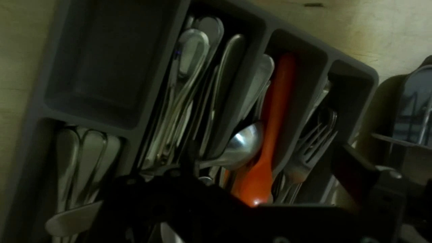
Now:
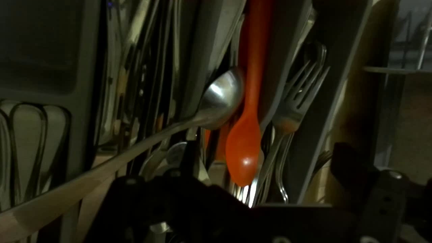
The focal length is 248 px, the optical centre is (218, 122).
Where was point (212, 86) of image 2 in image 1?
[237, 135]
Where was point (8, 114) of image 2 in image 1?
[81, 136]
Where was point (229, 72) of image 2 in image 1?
[252, 125]
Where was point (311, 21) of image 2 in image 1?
[326, 91]
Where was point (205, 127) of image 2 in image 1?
[226, 167]
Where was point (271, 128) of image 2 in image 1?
[282, 176]
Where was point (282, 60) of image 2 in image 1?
[297, 121]
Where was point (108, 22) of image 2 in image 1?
[168, 81]
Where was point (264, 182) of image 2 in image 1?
hidden
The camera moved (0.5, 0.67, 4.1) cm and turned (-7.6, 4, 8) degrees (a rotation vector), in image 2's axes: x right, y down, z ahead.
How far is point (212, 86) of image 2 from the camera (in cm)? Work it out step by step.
Same point in image 1: (237, 135)
Lens distortion: small
With the camera's turn undone = (237, 135) rotated by (7.6, -4, -8) degrees = (219, 101)
Disparity in y = 101 - 86 = 15 px
Pixels from centre = 101 - 122 = -21 px
Depth = (focal length * move down - pixels from centre * move ahead) / disparity = (248 * 0.67 - (-21) * 4.1) / 15 = (166.16 - (-86.1)) / 15 = 252.26 / 15 = 16.8 cm
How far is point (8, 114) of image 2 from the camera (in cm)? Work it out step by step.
Same point in image 1: (81, 136)
Lens distortion: small
With the camera's turn undone = (81, 136) rotated by (7.6, -4, -8) degrees = (59, 124)
Disparity in x = 59 - 8 = 51 px
Pixels from centre = 59 - 218 = -159 px
Depth = (focal length * move right - pixels from centre * move ahead) / disparity = (248 * 0.5 - (-159) * 4.1) / 51 = (124 - (-651.9)) / 51 = 775.9 / 51 = 15.2 cm
